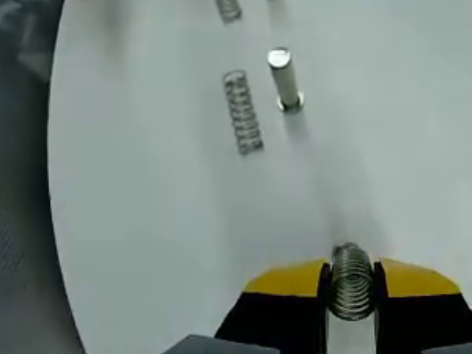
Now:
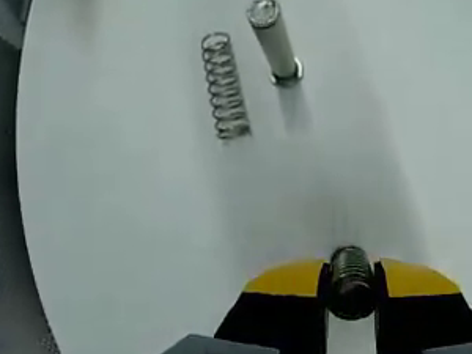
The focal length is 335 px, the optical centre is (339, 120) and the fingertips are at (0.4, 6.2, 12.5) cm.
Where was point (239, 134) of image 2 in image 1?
[254, 149]
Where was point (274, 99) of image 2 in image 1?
[281, 123]
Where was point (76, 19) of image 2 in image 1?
[105, 52]
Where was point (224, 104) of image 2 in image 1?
[243, 126]
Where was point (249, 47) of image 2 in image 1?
[262, 82]
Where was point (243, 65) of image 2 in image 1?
[256, 95]
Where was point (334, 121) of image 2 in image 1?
[333, 143]
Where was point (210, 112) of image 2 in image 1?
[231, 132]
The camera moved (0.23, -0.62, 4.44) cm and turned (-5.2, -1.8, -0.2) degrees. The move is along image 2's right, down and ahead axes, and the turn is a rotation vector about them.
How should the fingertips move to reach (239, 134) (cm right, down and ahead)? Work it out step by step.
Match in image 1: (254, 149)
Lens distortion: small
Corrected for the turn = (254, 149) rotated by (5.2, 1.8, 0.2) degrees = (265, 118)
Disparity in x = 265 - 239 = 26 px
Pixels from centre = 265 - 339 = -74 px
Depth = (focal length * move right - pixels from centre * move ahead) / disparity = (335 * 0.23 - (-74) * 4.44) / 26 = (77.05 - (-328.56)) / 26 = 405.61 / 26 = 15.6 cm
Right of the camera: about -4.8 cm
Down from the camera: about 0.7 cm
From the fingertips = (right, down, depth) - fingertips = (-4.8, 0.7, 15.6) - (0.4, 6.2, 12.5) = (-5.2, -5.5, 3.1) cm
If I closed now, would that point be between the fingertips? no
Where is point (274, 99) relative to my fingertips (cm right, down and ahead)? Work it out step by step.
Match in image 1: (281, 123)
Lens distortion: small
Corrected for the turn = (281, 123) rotated by (5.2, 1.8, 0.2) degrees = (292, 92)
Disparity in x = 292 - 274 = 18 px
Pixels from centre = 292 - 339 = -47 px
Depth = (focal length * move right - pixels from centre * move ahead) / disparity = (335 * 0.23 - (-47) * 4.44) / 18 = (77.05 - (-208.68)) / 18 = 285.73 / 18 = 15.9 cm
Right of the camera = (x - centre x) * depth / focal length = (274 - 339) * 15.9 / 335 = -3.1 cm
Down from the camera = (y - centre y) * depth / focal length = (99 - 120) * 15.9 / 335 = -1.0 cm
From the fingertips = (right, down, depth) - fingertips = (-3.1, -1.0, 15.9) - (0.4, 6.2, 12.5) = (-3.5, -7.2, 3.4) cm
If I closed now, would that point be between the fingertips? no
